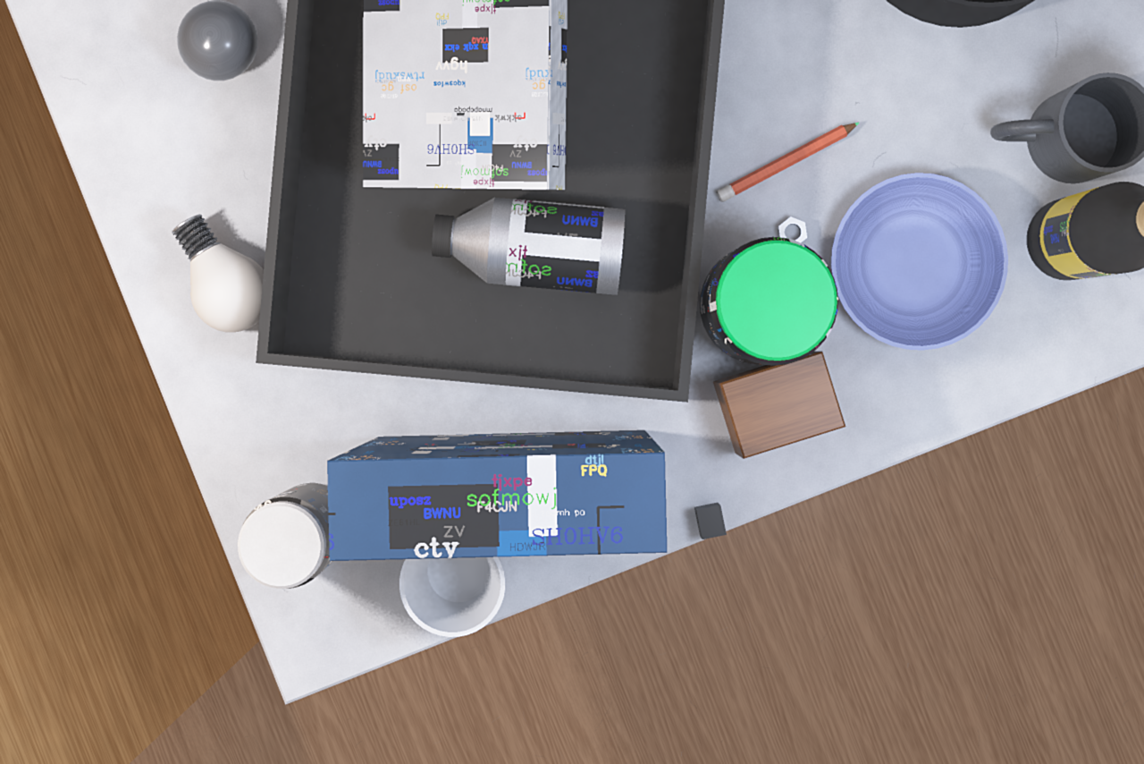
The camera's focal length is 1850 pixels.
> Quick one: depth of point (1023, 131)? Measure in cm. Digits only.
128
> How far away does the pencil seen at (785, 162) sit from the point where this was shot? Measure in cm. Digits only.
134
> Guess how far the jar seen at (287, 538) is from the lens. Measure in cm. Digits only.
120
